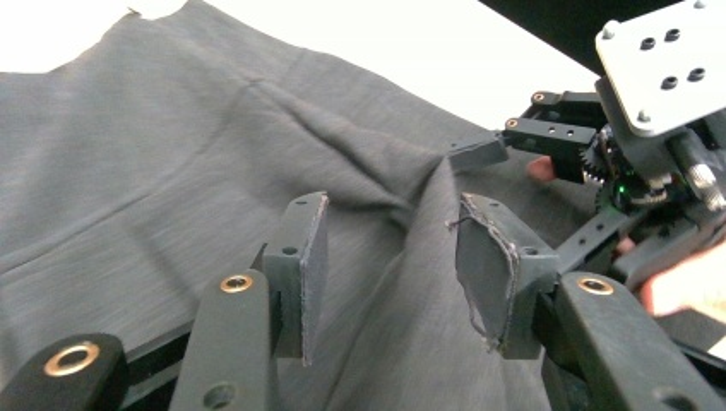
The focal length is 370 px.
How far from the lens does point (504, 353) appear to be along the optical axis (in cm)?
8.2

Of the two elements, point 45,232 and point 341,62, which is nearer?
point 45,232

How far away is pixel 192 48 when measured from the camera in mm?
264

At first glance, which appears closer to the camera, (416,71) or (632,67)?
(632,67)

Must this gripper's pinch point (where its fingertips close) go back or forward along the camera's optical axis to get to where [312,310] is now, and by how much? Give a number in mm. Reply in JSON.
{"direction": "back", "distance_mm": 29}

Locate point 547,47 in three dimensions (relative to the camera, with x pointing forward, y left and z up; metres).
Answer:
(0.360, -0.179, 0.155)

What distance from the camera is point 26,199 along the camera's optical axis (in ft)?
0.612

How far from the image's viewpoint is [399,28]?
0.327 m

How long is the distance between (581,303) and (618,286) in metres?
0.011

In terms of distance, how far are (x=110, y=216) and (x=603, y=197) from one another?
244mm

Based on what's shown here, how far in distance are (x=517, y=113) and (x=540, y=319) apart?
258 millimetres

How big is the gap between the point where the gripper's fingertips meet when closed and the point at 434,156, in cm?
13.0

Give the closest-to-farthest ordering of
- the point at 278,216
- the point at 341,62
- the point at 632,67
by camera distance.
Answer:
the point at 632,67 < the point at 278,216 < the point at 341,62

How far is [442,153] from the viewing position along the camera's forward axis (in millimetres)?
237

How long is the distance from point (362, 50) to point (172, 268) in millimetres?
217

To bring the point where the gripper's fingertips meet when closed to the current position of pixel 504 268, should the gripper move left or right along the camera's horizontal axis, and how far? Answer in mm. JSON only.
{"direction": "right", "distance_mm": 21}

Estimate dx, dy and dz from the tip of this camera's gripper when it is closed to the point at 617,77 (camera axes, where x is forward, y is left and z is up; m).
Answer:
(0.020, -0.081, 0.048)

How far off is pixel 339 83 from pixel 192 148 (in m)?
0.108

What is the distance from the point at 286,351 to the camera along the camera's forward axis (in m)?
0.080

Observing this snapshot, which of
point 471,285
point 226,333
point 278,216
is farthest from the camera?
point 278,216

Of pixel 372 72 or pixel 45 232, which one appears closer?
pixel 45 232

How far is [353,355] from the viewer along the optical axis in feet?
0.588

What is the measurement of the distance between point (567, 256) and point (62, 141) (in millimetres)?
271

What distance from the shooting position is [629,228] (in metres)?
0.165

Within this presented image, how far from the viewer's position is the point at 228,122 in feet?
0.773

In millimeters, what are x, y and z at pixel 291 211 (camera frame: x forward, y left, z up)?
(95, 18, -1)

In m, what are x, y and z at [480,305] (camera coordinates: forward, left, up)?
(0.094, -0.030, -0.025)
